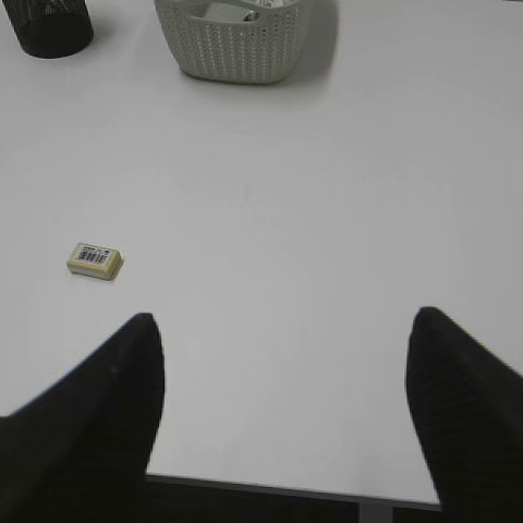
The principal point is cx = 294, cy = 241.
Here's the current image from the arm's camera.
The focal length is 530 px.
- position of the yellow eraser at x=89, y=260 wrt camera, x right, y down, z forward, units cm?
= (-14.8, 1.4, 38.8)
